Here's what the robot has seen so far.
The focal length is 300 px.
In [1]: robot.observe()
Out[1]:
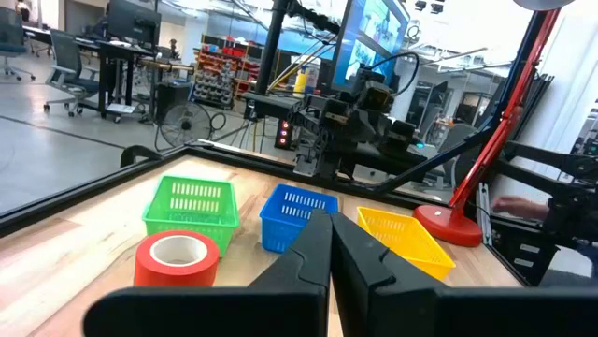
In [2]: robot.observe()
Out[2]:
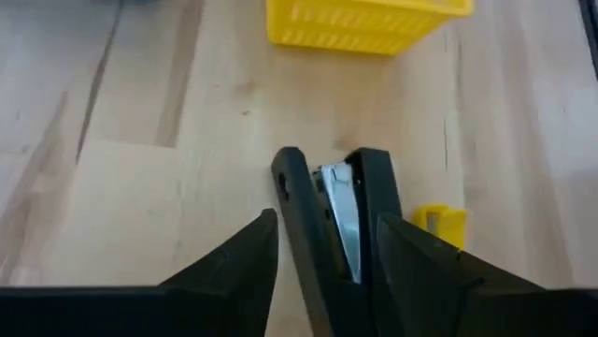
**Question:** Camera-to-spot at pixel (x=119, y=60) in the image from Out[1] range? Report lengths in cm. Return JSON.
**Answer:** {"estimate_cm": 323.2}

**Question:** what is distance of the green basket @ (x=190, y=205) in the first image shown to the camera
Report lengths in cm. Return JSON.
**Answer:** {"estimate_cm": 47.7}

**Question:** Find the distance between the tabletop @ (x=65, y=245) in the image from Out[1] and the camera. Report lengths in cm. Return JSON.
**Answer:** {"estimate_cm": 35.9}

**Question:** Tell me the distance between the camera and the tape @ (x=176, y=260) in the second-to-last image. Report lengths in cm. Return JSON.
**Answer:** {"estimate_cm": 24.7}

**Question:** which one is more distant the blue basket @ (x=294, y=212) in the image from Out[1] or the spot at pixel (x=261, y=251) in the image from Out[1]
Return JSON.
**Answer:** {"estimate": "blue basket @ (x=294, y=212) in the image from Out[1]"}

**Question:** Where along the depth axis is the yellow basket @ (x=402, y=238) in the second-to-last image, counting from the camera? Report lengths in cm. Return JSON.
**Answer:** {"estimate_cm": 50.6}

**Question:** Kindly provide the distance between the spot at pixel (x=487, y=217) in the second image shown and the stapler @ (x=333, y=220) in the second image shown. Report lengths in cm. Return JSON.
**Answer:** {"estimate_cm": 11.1}

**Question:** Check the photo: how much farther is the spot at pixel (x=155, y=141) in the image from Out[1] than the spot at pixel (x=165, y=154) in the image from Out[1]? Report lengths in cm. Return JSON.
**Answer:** {"estimate_cm": 212.2}

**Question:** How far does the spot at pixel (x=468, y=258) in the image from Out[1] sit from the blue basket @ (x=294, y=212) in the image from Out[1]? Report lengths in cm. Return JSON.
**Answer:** {"estimate_cm": 32.5}

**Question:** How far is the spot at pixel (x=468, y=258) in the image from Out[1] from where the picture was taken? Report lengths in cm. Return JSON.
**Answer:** {"estimate_cm": 54.3}

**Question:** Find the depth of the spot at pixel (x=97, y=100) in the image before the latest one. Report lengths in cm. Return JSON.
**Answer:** {"estimate_cm": 336.7}

